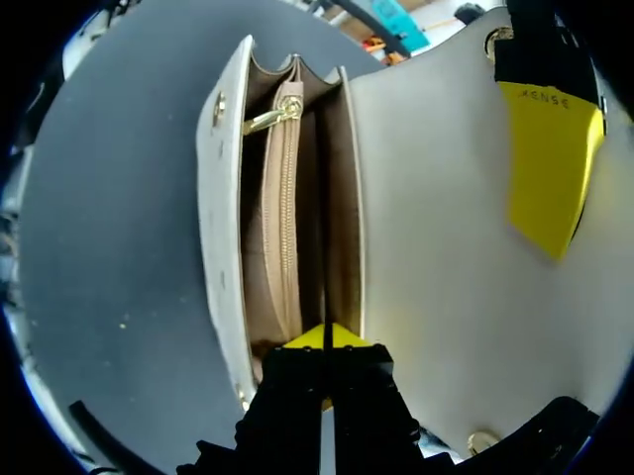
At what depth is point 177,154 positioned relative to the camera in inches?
5.54

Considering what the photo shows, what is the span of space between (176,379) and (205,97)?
27.9cm

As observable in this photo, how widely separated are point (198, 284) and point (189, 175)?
9.6 centimetres

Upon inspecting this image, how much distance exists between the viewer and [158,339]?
121mm

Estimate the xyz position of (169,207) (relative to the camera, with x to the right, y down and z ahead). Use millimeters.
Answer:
(-133, -33, 139)

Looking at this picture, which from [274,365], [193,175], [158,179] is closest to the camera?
[274,365]

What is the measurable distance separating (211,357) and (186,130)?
0.214 meters

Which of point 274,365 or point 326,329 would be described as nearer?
point 274,365

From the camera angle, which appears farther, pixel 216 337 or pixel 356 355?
pixel 216 337

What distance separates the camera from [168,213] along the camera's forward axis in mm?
138

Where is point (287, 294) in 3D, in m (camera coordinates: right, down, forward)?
(-0.017, 0.020, 0.086)

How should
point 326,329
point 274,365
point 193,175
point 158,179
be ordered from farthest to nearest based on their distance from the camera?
point 193,175, point 158,179, point 326,329, point 274,365

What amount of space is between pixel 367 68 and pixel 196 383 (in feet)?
2.154

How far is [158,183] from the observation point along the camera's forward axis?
13.0 cm

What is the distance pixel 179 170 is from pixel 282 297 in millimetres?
153

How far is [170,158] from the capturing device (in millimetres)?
136

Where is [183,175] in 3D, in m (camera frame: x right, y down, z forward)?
(-0.127, -0.062, 0.146)

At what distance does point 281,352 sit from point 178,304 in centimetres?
12.6

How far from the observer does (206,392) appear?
0.459ft

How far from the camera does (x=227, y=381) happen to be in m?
0.156

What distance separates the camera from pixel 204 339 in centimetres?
15.0

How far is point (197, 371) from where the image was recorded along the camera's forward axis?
13.9 centimetres
